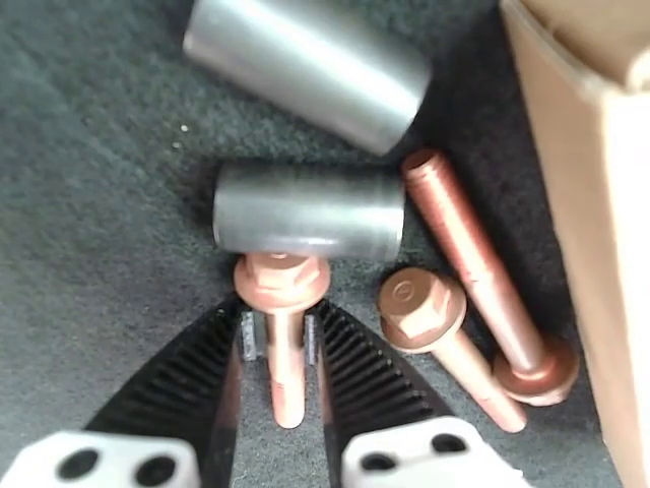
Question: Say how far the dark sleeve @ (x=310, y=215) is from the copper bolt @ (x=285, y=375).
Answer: 5.5 cm

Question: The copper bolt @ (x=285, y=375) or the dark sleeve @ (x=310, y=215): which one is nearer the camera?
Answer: the dark sleeve

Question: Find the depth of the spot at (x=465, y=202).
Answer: 10.4 cm

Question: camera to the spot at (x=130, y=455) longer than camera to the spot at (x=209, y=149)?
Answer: nope

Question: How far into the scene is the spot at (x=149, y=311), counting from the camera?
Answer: 12.4 cm

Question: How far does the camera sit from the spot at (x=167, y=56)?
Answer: 8.6 cm

